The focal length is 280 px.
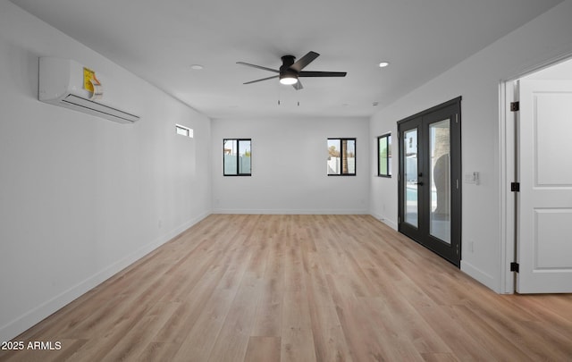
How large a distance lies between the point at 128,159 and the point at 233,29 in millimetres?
2299

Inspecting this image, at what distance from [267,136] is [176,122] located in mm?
2827

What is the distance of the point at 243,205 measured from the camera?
310 inches

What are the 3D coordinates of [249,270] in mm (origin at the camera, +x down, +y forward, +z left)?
(1126, 3559, 456)

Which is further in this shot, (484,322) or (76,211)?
(76,211)

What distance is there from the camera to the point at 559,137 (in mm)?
2857

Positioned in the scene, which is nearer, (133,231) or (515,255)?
(515,255)

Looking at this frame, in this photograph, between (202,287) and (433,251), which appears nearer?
(202,287)

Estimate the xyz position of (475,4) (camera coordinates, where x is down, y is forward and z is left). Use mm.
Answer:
(-1432, 2297, -1538)

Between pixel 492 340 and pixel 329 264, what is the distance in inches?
76.6

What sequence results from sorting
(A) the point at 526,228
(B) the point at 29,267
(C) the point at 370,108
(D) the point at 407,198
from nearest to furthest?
(B) the point at 29,267
(A) the point at 526,228
(D) the point at 407,198
(C) the point at 370,108

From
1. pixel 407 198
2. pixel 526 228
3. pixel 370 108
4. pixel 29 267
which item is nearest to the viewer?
pixel 29 267

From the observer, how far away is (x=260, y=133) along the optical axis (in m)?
7.82

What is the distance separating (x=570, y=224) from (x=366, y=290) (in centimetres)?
214

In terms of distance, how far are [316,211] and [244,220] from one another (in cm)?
208

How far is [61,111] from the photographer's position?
2.67m

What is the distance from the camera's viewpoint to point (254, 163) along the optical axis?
309 inches

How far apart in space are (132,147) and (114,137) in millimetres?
430

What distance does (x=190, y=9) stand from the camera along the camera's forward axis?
2369 millimetres

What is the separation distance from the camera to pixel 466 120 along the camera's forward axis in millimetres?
3494

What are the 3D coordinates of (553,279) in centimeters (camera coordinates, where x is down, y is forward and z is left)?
(99, 285, -270)

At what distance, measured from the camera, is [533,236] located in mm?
2844

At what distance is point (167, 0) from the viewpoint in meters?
2.24
